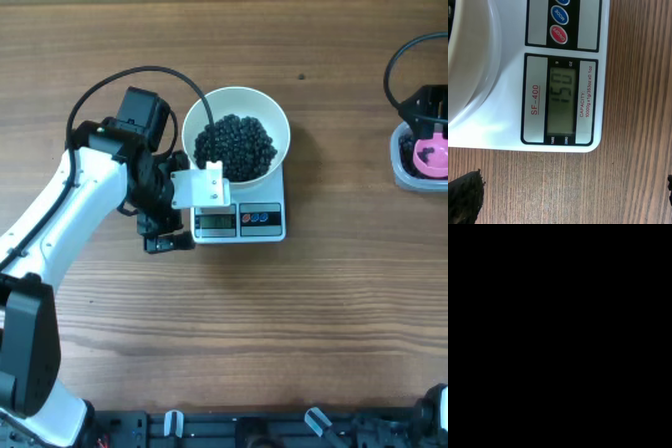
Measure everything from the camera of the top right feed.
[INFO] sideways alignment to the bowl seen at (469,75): left: 5 centimeters
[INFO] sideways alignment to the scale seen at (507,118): left: 5 centimeters
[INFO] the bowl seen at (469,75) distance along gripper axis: 2 centimeters
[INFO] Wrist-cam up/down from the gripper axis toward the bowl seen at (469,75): up
